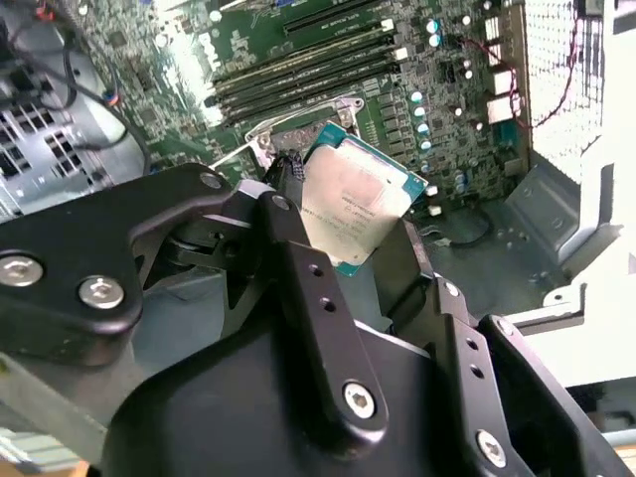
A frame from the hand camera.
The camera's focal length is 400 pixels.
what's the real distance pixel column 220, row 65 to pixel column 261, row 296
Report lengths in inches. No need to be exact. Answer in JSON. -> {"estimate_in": 11}
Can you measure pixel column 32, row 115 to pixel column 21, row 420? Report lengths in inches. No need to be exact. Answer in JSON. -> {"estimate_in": 13}
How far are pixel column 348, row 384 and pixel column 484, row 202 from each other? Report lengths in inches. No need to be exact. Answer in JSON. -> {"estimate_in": 13}
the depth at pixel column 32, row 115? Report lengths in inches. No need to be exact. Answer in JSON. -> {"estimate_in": 13}
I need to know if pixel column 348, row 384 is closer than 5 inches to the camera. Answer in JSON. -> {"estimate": true}
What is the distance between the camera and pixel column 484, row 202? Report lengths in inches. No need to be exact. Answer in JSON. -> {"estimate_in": 14}
